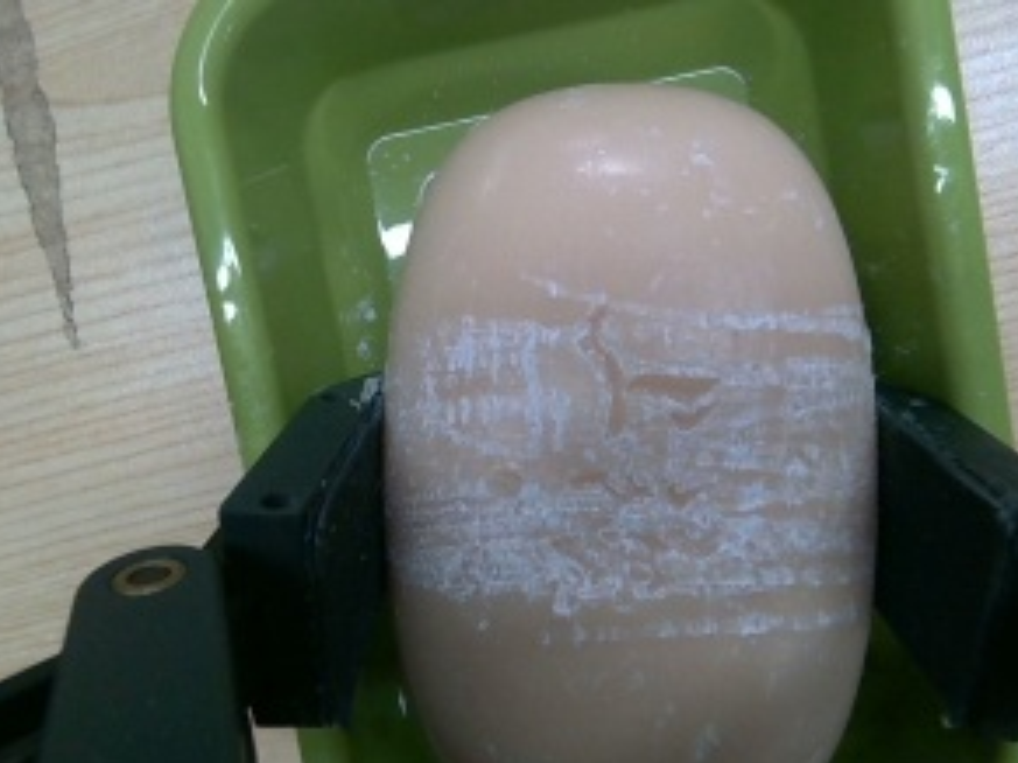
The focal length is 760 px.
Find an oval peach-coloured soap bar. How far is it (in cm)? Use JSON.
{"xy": [631, 516], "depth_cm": 7.3}
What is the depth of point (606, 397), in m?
0.07
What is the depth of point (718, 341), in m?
0.07
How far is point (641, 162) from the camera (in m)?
0.08
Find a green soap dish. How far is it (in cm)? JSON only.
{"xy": [334, 92], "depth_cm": 11.8}
